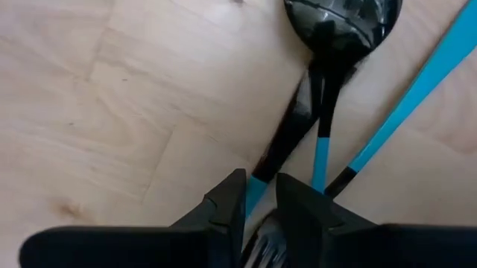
Q: Please give the horizontal and the vertical move that line up the jaws with the blue-handled utensil near 257,187. Measure in cm.
A: left 0.2 and down 0.8
Q: So how far away from us is the blue-handled utensil near 257,187 in this picture? Measure in cm.
A: 11.5
